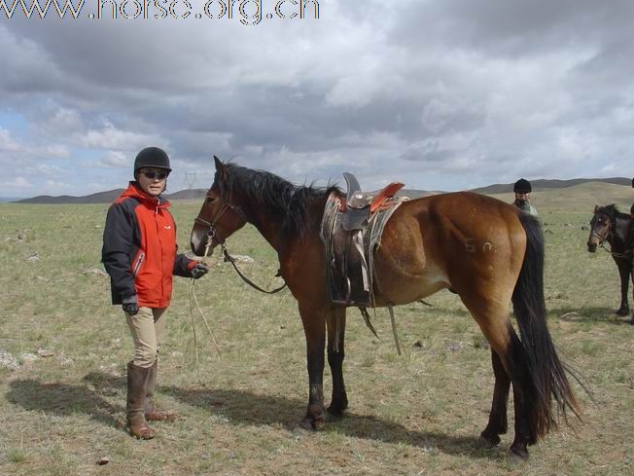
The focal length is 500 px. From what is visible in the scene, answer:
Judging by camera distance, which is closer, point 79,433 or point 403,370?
point 79,433

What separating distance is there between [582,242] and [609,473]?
19.5 metres

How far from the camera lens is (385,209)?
179 inches

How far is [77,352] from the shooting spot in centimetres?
699

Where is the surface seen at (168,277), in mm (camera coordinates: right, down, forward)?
(-1431, 385, 4814)

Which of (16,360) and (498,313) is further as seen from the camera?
(16,360)

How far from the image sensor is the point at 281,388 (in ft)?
19.2

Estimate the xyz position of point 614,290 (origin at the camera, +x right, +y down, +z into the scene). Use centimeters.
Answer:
(684, 121, 1132)

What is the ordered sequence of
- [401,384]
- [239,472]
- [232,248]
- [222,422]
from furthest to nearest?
[232,248], [401,384], [222,422], [239,472]

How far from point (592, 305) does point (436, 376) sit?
5630 millimetres

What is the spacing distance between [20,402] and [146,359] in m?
1.82

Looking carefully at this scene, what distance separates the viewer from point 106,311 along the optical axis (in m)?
9.27

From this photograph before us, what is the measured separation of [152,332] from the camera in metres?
4.63

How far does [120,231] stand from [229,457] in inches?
85.6

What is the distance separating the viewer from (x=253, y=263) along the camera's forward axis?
14.8 metres

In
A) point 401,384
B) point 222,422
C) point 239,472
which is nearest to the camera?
point 239,472

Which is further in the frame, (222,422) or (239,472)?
(222,422)

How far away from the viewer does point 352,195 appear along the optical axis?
472cm

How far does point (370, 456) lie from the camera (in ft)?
13.9

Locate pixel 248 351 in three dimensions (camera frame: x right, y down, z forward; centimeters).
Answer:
(-99, 164, 717)

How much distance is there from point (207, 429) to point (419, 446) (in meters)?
2.00

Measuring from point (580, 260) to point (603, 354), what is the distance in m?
10.4

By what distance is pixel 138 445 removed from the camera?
4459 millimetres
